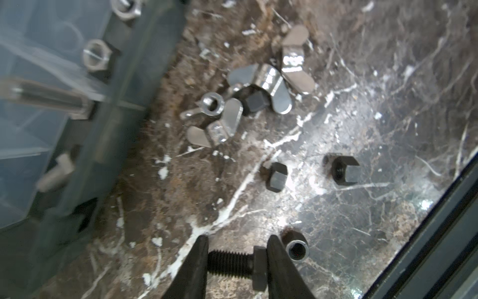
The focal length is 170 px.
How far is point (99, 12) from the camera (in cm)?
13.7
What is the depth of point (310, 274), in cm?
15.9
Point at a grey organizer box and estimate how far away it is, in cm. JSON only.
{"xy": [47, 29], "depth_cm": 14.2}
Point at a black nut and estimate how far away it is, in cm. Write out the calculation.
Pixel: (346, 166)
Opposite edges: (346, 156), (346, 185)
Size in pixels = 185 − 156 = 29 px
True size ≈ 2.2 cm
Depth = focal length × true size / size in pixels = 170 × 2.2 / 29 = 12.9 cm
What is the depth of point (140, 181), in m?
0.156
